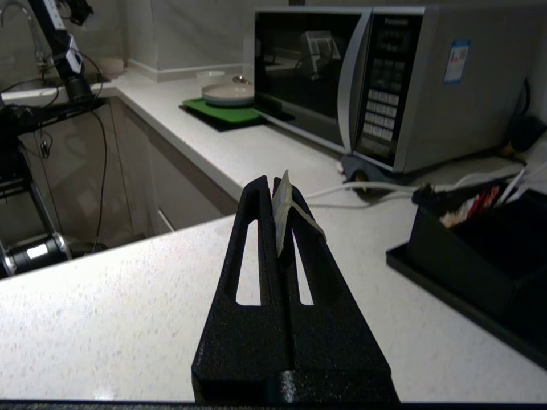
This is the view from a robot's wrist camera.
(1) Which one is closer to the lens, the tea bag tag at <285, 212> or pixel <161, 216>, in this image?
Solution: the tea bag tag at <285, 212>
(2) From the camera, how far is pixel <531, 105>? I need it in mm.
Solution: 787 mm
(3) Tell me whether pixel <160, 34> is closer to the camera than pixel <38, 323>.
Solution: nope
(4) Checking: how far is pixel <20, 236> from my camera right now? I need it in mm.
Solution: 1471 mm
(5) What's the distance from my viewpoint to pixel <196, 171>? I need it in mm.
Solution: 936 mm
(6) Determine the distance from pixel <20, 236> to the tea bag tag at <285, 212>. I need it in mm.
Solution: 1736 mm
